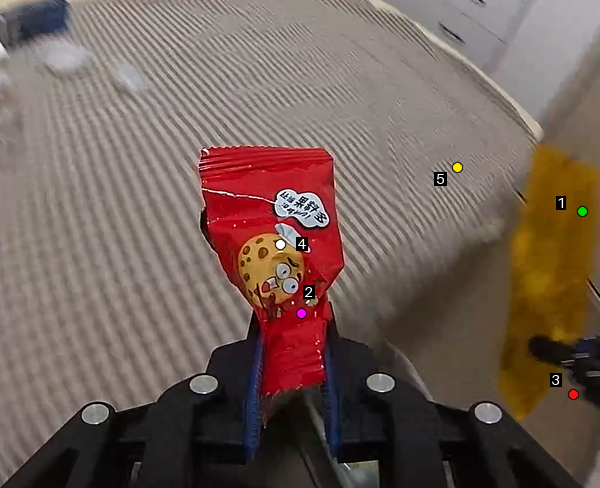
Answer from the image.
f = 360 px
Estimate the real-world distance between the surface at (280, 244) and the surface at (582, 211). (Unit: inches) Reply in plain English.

The direct distance between the surface at (280, 244) and the surface at (582, 211) works out to 8.2 inches.

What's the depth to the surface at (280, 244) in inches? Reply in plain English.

The camera's distance to the surface at (280, 244) comes out to 4.2 inches.

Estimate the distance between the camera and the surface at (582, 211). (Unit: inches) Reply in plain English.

The distance from the camera to the surface at (582, 211) is 7.2 inches.

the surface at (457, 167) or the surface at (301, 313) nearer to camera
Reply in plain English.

Of the surface at (457, 167) and the surface at (301, 313), the one in front from the camera's view is the surface at (301, 313).

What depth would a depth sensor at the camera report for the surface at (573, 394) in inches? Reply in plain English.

Along the camera's viewing axis, the surface at (573, 394) is 33.5 inches out.

